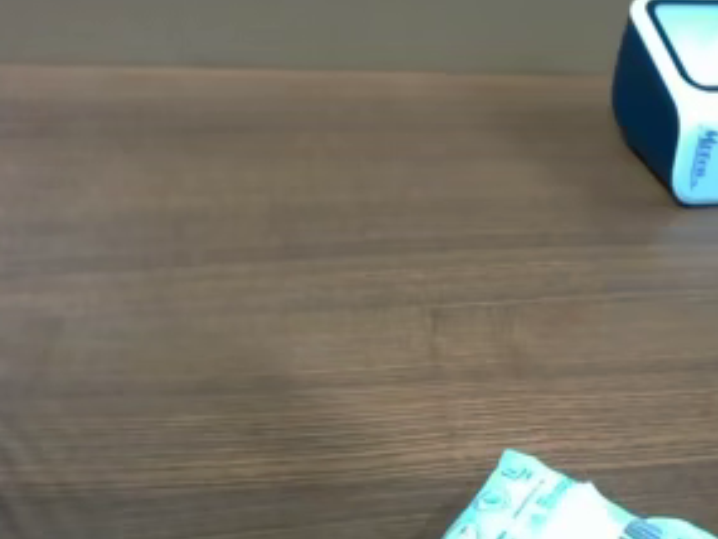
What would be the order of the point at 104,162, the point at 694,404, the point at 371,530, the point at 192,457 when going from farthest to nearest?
1. the point at 104,162
2. the point at 694,404
3. the point at 192,457
4. the point at 371,530

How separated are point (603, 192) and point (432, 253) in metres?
0.128

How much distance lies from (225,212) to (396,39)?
0.229 m

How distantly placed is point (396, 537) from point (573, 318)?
6.03 inches

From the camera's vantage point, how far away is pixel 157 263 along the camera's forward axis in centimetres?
41.1

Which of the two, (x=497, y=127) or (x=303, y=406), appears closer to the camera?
(x=303, y=406)

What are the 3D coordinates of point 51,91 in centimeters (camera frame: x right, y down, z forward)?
(-19.6, -11.3, 56.0)

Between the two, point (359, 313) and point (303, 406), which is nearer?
point (303, 406)

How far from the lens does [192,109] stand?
549mm

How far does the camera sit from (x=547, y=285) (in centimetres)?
40.4

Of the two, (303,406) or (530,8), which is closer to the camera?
(303,406)

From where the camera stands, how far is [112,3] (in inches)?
22.76

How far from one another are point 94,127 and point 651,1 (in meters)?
0.350

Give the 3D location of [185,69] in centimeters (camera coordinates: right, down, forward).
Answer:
(-11.9, -13.9, 59.9)

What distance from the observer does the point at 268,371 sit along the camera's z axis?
0.349m

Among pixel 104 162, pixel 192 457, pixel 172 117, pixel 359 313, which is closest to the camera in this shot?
pixel 192 457

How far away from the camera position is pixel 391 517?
0.942 ft

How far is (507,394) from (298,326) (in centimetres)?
10.0

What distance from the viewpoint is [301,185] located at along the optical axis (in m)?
0.477

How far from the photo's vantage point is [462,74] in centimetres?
61.5

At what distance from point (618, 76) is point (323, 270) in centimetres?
25.6

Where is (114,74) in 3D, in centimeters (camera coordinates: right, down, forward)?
(-16.4, -13.2, 58.6)

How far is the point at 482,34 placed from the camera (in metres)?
0.605
